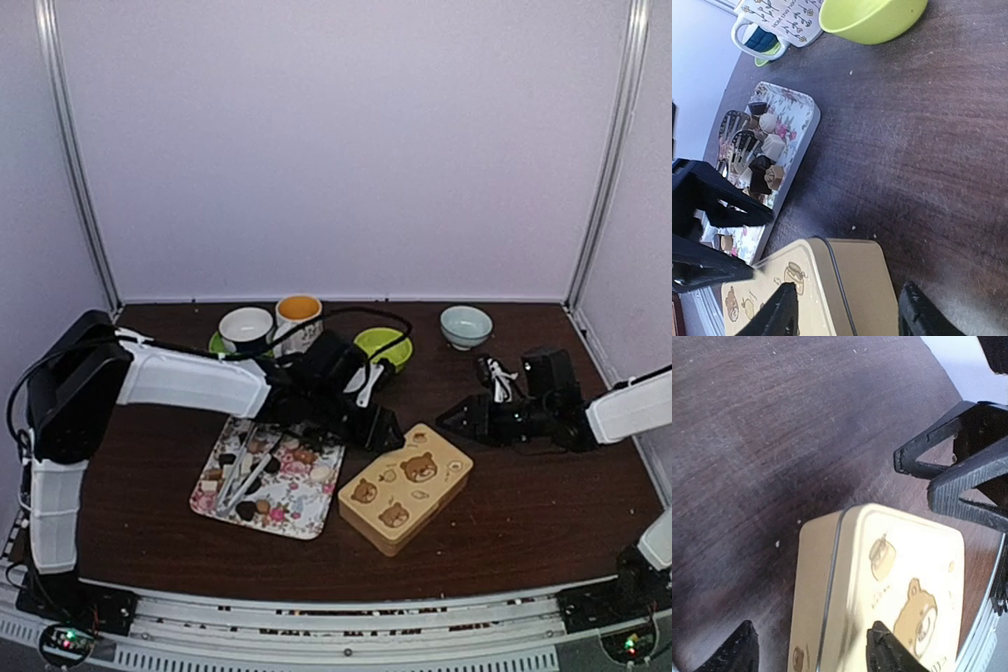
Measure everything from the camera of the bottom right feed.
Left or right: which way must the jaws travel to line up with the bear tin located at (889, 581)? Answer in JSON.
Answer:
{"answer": "right"}
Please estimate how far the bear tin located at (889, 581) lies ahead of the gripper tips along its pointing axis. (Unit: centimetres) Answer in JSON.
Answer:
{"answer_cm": 2.6}
